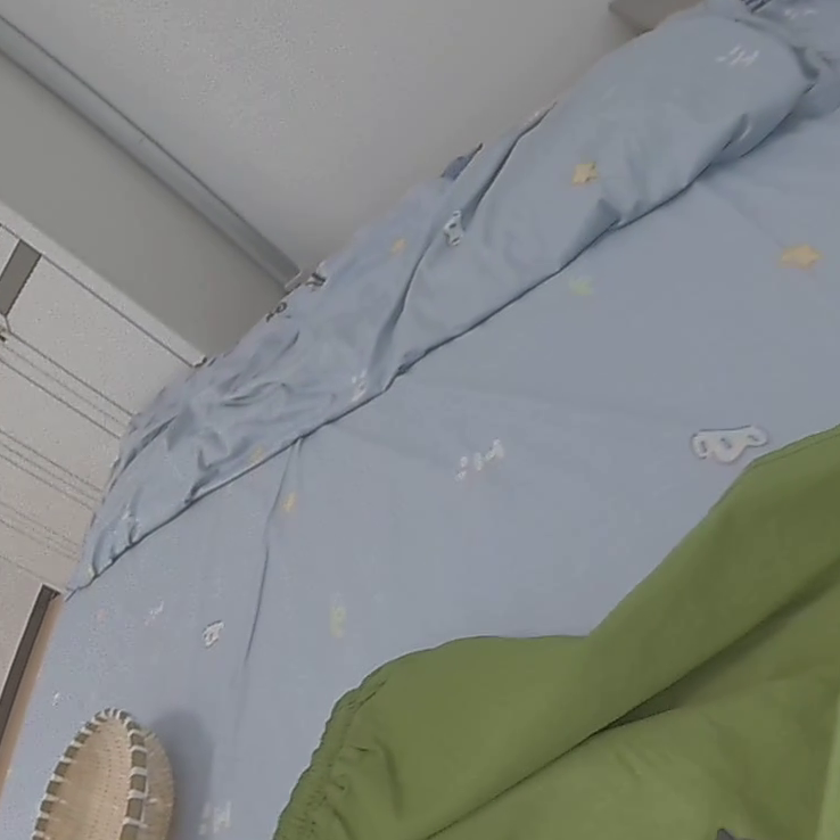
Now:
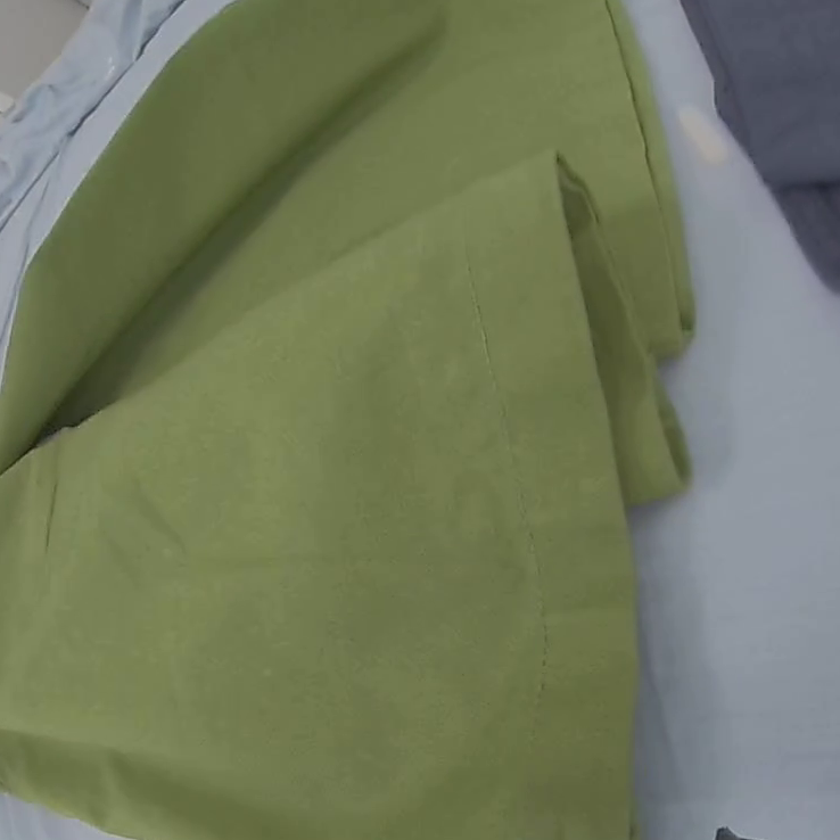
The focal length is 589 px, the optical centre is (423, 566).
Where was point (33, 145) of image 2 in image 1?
[257, 431]
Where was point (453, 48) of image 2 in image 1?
out of view
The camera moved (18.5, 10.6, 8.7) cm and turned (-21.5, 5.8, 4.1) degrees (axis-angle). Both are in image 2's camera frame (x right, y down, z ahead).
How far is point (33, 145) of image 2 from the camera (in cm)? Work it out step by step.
In image 1: (257, 431)
Lens distortion: too large to triangulate
Depth ≈ 61.5 cm
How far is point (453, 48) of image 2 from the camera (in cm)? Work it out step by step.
In image 1: out of view, so can't triangulate
Depth ≈ 18.8 cm
